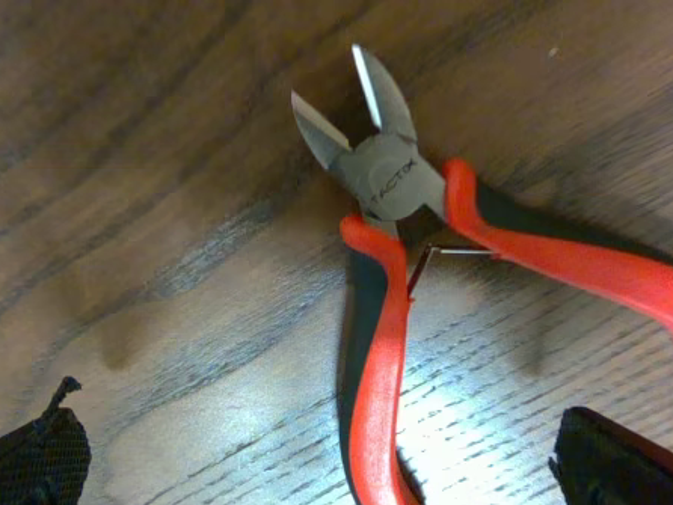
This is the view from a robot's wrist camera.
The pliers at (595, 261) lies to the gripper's right.
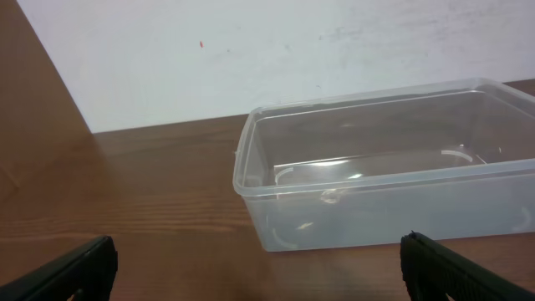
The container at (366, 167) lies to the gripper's right.
